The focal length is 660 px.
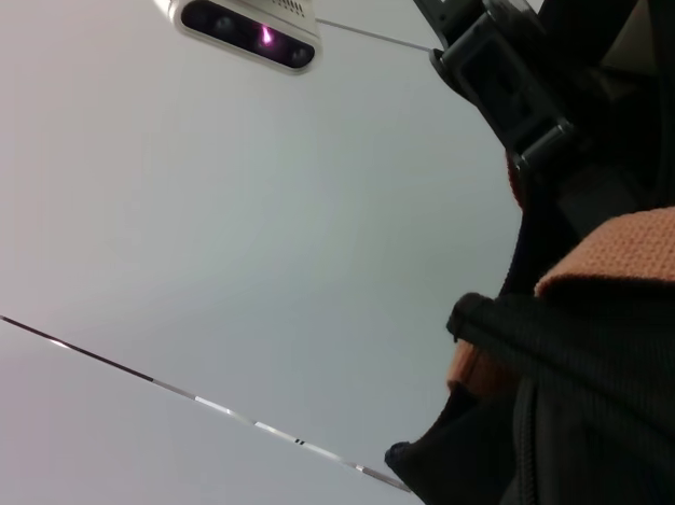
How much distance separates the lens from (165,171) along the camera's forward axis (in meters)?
0.667

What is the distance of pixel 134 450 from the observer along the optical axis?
57.7 cm

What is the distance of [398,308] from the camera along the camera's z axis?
0.596 m

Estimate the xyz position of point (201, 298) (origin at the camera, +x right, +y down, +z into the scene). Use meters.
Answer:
(-0.129, 0.044, 0.619)

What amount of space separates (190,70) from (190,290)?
0.245 meters

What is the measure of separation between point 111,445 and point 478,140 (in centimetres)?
44.3

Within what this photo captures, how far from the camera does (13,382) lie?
23.96 inches

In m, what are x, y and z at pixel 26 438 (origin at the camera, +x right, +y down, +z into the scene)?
(-0.278, 0.167, 0.590)

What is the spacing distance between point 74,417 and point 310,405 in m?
0.213

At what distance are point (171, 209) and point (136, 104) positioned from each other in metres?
0.131

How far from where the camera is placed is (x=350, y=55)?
0.692 meters

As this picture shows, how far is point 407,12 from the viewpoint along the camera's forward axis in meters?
0.704

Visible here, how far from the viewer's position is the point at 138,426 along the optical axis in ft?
1.916

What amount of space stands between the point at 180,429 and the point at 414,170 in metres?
0.324

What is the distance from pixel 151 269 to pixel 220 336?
0.322ft

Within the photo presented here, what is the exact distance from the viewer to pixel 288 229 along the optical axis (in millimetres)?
633

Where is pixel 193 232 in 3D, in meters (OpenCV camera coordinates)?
(-0.141, -0.020, 0.642)

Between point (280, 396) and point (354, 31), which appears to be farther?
point (354, 31)

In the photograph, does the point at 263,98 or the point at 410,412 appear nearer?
the point at 410,412

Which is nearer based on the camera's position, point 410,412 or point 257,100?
point 410,412

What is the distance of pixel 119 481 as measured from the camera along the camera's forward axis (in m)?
0.569
